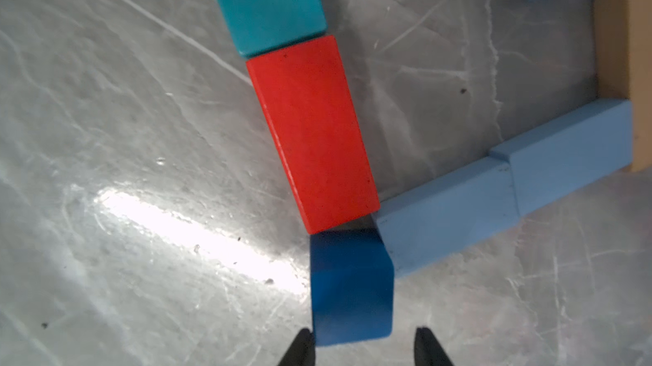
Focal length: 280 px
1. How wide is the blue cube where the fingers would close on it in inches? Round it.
1 in
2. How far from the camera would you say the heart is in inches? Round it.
4 in
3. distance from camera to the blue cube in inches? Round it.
4 in
